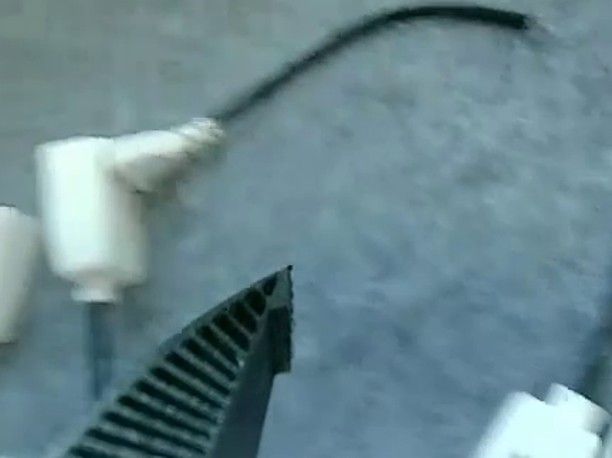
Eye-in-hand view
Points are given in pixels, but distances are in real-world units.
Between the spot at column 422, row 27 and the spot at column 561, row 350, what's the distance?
About 13.2 centimeters.
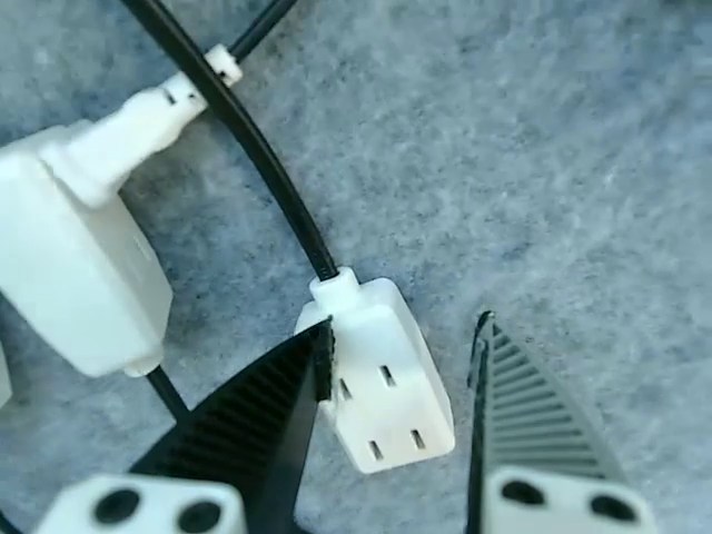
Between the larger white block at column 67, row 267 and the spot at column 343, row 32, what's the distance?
About 7.4 centimeters.
